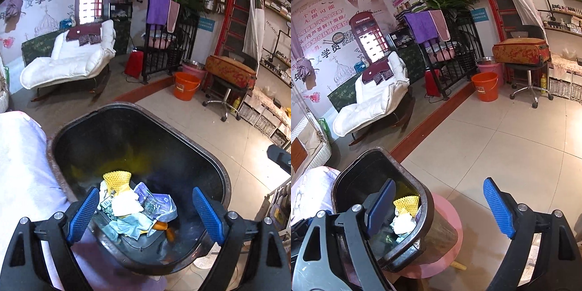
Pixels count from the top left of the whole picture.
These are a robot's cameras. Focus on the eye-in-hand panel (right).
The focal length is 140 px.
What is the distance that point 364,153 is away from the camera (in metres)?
0.354

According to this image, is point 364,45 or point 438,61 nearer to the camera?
point 438,61

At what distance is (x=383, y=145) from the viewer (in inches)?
47.48

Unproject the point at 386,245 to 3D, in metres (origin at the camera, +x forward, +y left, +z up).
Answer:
(0.331, 0.161, -0.317)

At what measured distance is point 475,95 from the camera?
1.552 meters

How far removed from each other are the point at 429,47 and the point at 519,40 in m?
0.836

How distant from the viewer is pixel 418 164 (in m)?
1.095

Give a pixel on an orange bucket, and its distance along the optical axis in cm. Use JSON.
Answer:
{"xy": [485, 86], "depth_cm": 122.9}

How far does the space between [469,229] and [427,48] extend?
144.7cm

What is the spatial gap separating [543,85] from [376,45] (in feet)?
9.232

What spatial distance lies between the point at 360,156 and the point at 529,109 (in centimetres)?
135.9

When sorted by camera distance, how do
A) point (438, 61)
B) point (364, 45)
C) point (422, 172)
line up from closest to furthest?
point (422, 172), point (438, 61), point (364, 45)

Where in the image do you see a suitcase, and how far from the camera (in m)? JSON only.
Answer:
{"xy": [522, 54], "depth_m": 0.780}

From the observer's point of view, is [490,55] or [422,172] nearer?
[422,172]

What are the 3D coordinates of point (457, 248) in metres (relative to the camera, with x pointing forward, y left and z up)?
(0.360, -0.069, -0.342)

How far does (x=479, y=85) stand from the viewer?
1.255m

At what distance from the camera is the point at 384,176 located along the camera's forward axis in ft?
1.316

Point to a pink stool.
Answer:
[448, 215]

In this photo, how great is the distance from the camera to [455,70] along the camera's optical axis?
136.3 centimetres

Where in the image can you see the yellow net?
[407,203]

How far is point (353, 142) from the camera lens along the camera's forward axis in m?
1.244

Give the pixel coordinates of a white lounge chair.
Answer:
(374, 101)
